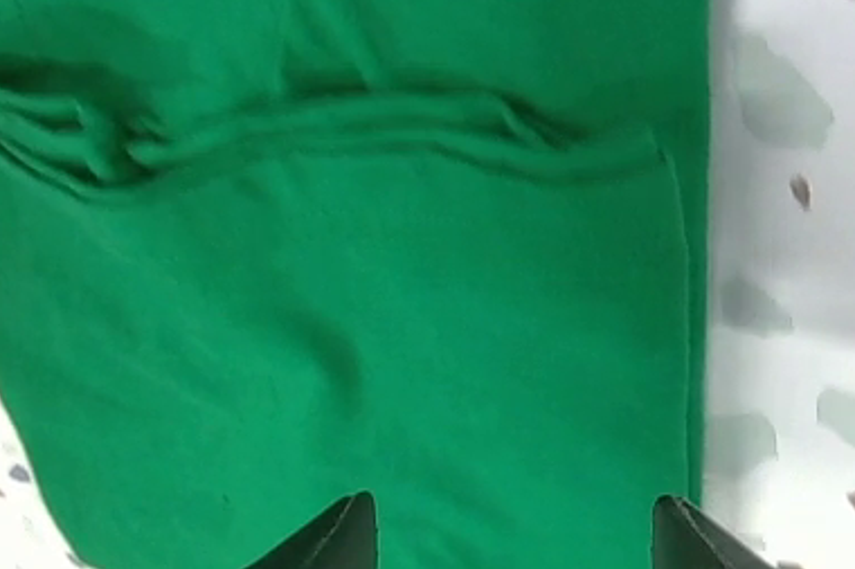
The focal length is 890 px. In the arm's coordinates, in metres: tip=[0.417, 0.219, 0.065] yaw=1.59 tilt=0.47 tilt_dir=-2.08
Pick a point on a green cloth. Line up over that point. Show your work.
Green cloth: at (304, 151)
Going straight down, the gripper lands at: (597, 375)
Error right in the picture ~ -0.057 m
Error up in the picture ~ 0.042 m
Picture right, in the arm's axes = (cos(yaw), sin(yaw)) = (cos(1.59), sin(1.59)) = (-0.019, 1.000)
Picture up, in the arm's axes = (-sin(yaw), cos(yaw)) = (-1.000, -0.019)
Move = error right * picture right + error up * picture up = -0.057 * (-0.019, 1.000) + 0.042 * (-1.000, -0.019) = (-0.041, -0.058) m
Target = tip + move = (0.417, 0.219) + (-0.041, -0.058) = (0.376, 0.161) m
Distance to move = sqrt((-0.041)**2 + (-0.058)**2) = 0.071 m
Already lined up (within 0.02 m)? 0.071 >= 0.02, so no
